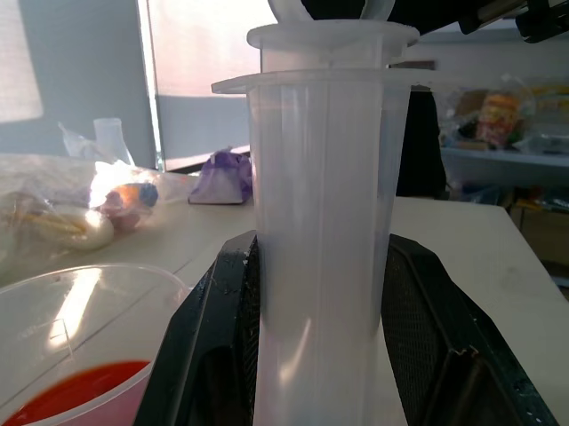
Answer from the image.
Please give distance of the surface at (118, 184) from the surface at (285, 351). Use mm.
Somewhere around 453 mm.
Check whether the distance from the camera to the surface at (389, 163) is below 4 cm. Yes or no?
no
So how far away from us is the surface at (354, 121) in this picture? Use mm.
Somewhere near 74 mm.
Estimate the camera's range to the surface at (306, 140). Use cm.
Looks like 7.6 cm.
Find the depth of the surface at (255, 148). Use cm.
It's about 8.7 cm away.
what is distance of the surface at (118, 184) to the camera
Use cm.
Close to 47.9 cm.
